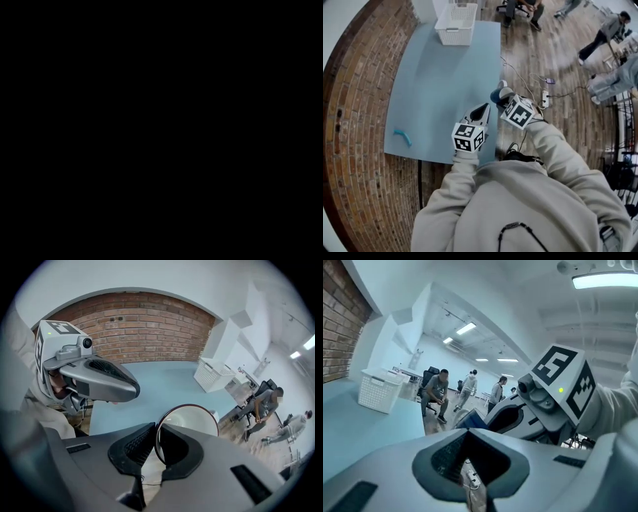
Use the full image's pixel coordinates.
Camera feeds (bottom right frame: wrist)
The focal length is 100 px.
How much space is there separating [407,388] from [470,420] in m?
4.146

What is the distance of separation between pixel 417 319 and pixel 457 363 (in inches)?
141.90

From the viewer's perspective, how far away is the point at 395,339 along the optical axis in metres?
1.445

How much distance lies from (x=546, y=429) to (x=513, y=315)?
2.126 metres

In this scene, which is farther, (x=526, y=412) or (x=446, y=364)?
(x=446, y=364)

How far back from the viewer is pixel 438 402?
1.834 metres

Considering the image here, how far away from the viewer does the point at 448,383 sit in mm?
2176

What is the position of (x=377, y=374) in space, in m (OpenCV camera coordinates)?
(-0.831, -0.090, 0.528)

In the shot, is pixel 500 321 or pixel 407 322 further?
pixel 500 321

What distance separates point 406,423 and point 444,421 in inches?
72.21

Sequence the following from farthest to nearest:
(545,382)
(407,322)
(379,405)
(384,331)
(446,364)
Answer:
1. (446,364)
2. (407,322)
3. (384,331)
4. (379,405)
5. (545,382)

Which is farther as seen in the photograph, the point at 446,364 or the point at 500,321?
the point at 446,364

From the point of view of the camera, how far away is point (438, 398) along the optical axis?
2.093m

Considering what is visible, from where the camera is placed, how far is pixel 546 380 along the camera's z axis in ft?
0.369

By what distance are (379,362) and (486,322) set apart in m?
1.634

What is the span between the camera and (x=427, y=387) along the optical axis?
1.886 m

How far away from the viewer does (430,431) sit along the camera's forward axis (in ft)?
5.286

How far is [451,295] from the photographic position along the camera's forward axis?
96.9 centimetres

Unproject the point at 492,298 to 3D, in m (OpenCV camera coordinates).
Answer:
(0.238, -1.410, 1.245)

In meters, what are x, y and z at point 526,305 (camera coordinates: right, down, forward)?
(1.109, -1.793, 1.754)

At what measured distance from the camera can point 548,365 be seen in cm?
12.0

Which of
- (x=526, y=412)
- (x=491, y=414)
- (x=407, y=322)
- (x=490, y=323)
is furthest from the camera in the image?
(x=490, y=323)

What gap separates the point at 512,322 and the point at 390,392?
2.056m
